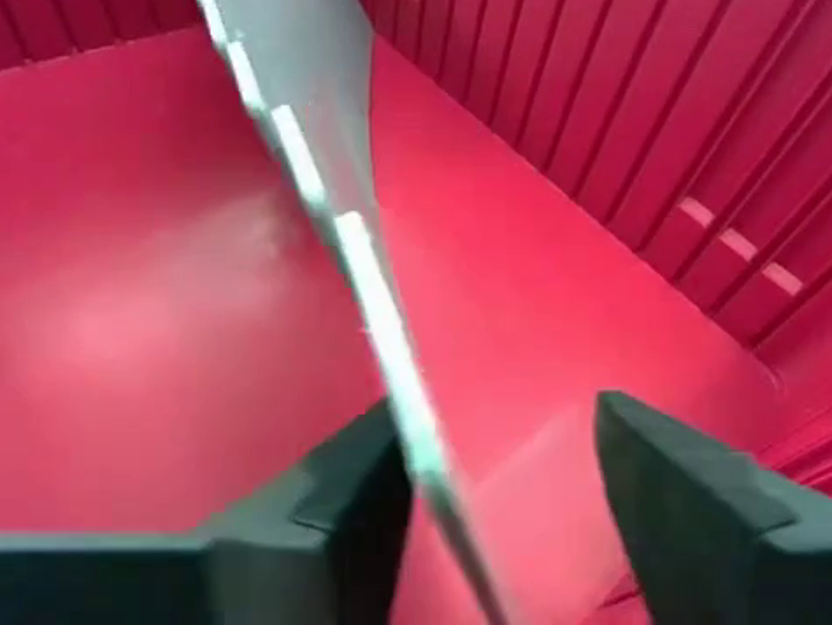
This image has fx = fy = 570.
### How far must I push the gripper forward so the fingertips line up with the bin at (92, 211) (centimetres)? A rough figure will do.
Approximately 24 cm

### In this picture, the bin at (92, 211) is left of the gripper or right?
Left

